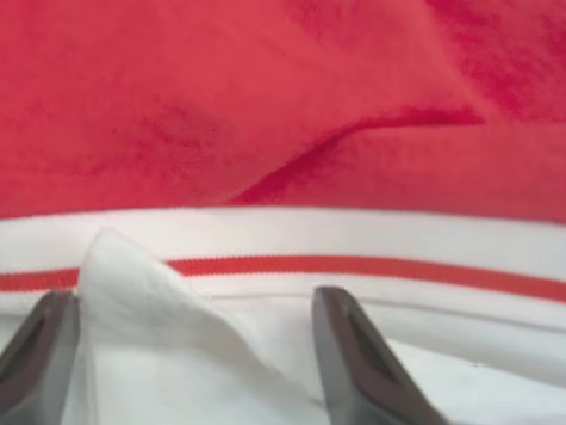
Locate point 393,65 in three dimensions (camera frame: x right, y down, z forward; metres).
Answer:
(0.021, -0.029, 0.123)

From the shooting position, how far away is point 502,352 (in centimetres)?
11.4

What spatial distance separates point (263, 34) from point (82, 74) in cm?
3.6

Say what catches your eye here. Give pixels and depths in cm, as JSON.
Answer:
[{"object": "garment", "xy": [305, 47], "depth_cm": 12.1}]

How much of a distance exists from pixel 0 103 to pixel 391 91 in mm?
76

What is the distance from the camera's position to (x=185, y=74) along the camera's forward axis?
0.370ft

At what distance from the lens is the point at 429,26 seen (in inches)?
5.03

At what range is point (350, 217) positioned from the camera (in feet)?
0.381

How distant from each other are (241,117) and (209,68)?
0.012 meters

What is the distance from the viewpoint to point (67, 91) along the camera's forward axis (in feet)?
0.361

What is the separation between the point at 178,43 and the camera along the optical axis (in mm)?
114

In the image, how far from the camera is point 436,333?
11.4cm

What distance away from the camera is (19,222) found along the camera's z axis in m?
0.105

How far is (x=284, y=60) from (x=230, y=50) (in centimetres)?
1.1

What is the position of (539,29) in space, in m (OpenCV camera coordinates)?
(0.052, -0.037, 0.134)
